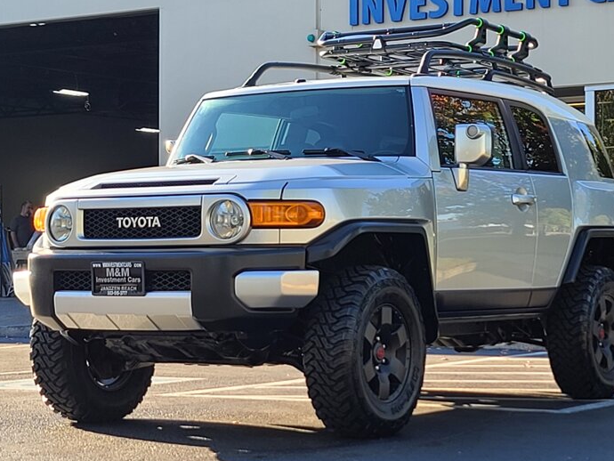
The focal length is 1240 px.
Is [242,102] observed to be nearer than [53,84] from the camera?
Yes

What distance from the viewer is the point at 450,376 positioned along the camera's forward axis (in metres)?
10.6

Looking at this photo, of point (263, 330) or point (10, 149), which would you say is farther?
point (10, 149)

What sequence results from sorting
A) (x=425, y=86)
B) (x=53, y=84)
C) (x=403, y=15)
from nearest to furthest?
(x=425, y=86)
(x=403, y=15)
(x=53, y=84)

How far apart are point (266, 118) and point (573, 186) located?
2315mm

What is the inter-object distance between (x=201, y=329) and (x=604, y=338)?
11.8 ft

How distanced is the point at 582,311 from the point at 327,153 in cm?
235

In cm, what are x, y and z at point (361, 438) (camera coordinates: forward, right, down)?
(658, 29, 110)

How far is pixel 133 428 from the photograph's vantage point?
24.0ft

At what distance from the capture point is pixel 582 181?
28.9ft

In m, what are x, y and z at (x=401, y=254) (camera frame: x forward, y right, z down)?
(7.19, 0.55, 0.14)

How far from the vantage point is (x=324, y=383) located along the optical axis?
6.30 metres

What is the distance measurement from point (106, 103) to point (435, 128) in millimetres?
30605

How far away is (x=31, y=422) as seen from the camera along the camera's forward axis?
7.54 metres

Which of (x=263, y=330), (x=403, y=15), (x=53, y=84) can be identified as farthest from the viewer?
(x=53, y=84)

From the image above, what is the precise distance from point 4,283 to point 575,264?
62.4 ft

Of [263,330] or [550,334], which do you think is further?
[550,334]

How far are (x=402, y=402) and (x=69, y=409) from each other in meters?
2.01

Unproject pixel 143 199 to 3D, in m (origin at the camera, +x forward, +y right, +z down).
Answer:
(6.60, -0.87, -0.16)

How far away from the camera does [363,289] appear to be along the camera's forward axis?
646 cm

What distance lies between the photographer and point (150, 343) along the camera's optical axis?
677cm

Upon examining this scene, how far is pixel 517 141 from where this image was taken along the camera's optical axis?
8286 mm

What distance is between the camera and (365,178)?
6729 millimetres
